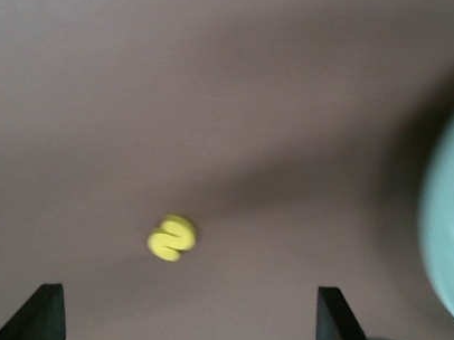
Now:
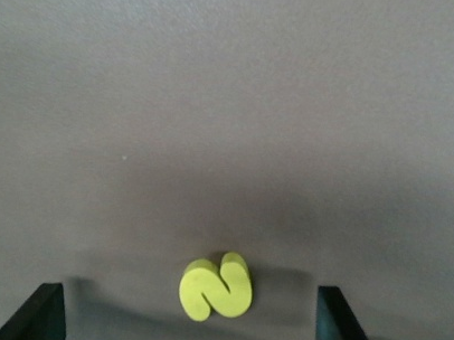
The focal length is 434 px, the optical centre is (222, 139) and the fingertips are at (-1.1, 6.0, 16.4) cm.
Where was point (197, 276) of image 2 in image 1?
[157, 238]
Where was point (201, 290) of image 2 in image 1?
[163, 244]
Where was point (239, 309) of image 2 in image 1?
[190, 242]
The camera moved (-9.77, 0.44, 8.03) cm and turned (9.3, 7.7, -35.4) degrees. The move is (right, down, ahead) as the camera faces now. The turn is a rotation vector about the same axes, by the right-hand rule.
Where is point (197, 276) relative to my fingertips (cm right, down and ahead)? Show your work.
In image 1: (157, 238)
Lens distortion: small
Without the rotation = (157, 238) rotated by (-9.3, -7.7, 35.4) degrees = (23, 236)
Disparity in x = 23 − 197 = -174 px
Pixels from centre = 23 − 222 = -199 px
Depth = (focal length × move right − pixels from centre × move ahead) / disparity = (434 × (-9.77) − (-199) × 8.03) / (-174) = (-4240.18 − (-1597.97)) / (-174) = -2642.21 / (-174) = 15.2 cm
Right of the camera = (x − centre x) × depth / focal length = (197 − 222) × 15.2 / 434 = -0.9 cm
Down from the camera = (y − centre y) × depth / focal length = (276 − 139) × 15.2 / 434 = 4.8 cm
Offset = (right, down, depth) − fingertips = (-0.9, 4.8, 15.2) − (-1.1, 6.0, 16.4) = (0.2, -1.2, -1.2) cm
Between the fingers? maybe
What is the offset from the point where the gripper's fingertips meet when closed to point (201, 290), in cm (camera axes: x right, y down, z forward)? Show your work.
In image 1: (163, 244)
Lens distortion: small
Without the rotation = (163, 244) rotated by (-9.3, -7.7, 35.4) degrees = (24, 245)
Disparity in x = 24 − 201 = -177 px
Pixels from centre = 24 − 222 = -198 px
Depth = (focal length × move right − pixels from centre × move ahead) / disparity = (434 × (-9.77) − (-198) × 8.03) / (-177) = (-4240.18 − (-1589.94)) / (-177) = -2650.24 / (-177) = 15.0 cm
Right of the camera = (x − centre x) × depth / focal length = (201 − 222) × 15.0 / 434 = -0.7 cm
Down from the camera = (y − centre y) × depth / focal length = (290 − 139) × 15.0 / 434 = 5.2 cm
Offset = (right, down, depth) − fingertips = (-0.7, 5.2, 15.0) − (-1.1, 6.0, 16.4) = (0.4, -0.8, -1.4) cm
Between the fingers? yes
